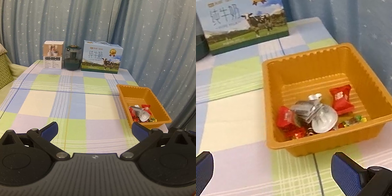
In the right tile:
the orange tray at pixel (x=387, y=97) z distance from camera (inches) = 14.7
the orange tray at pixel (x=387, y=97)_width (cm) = 21.5
